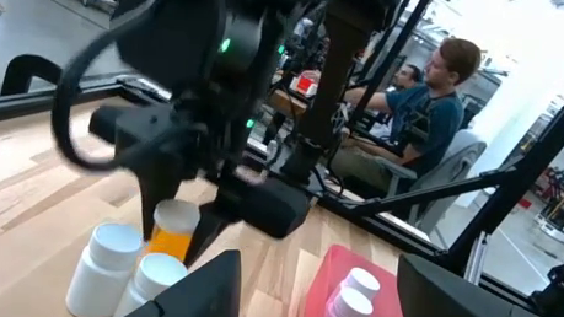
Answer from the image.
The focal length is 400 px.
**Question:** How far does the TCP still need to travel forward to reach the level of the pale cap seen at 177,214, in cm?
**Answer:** 21.2 cm

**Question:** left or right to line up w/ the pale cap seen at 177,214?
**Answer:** Left

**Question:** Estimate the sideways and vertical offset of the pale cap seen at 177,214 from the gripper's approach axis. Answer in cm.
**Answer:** Left: 10.3 cm, then down: 6.5 cm

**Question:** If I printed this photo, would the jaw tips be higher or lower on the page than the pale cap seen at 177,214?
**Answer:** Lower

